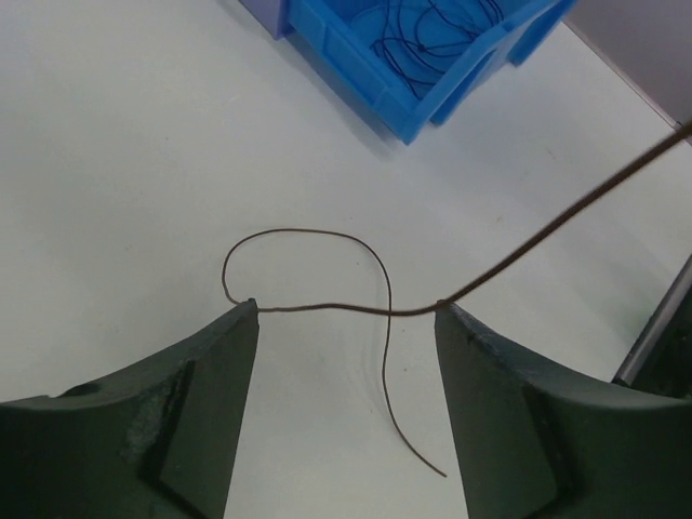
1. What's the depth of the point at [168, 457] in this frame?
Roughly 79 millimeters from the viewpoint.
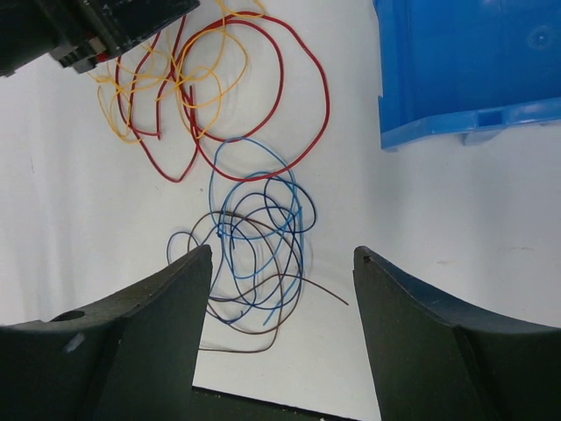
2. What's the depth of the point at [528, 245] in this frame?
Roughly 270 millimeters from the viewpoint.
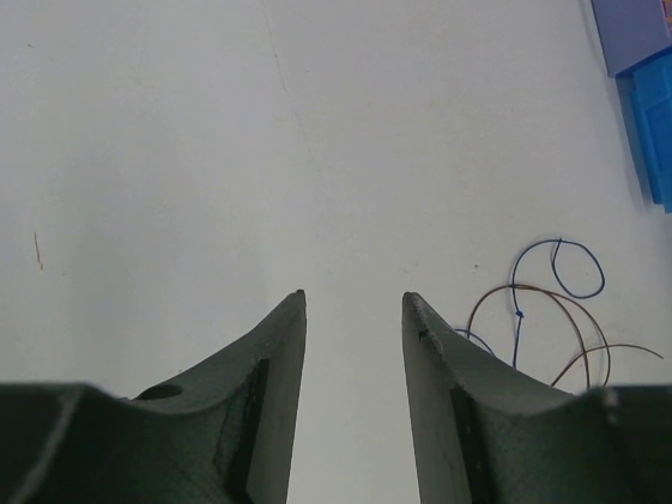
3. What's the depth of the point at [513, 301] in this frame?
Roughly 420 millimeters from the viewpoint.
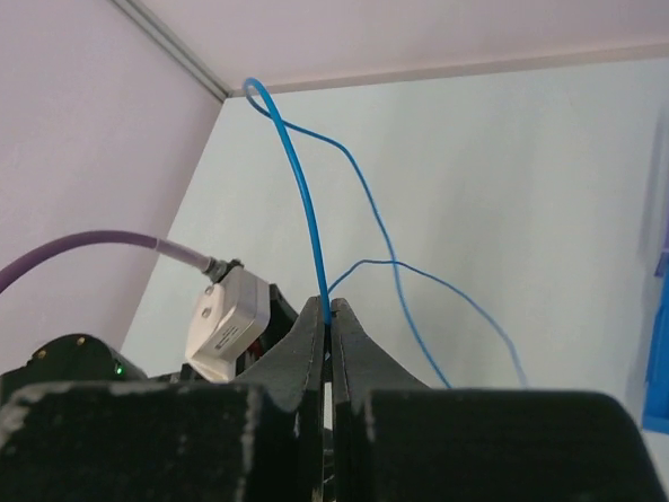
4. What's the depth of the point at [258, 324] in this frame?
Roughly 243 millimeters from the viewpoint.
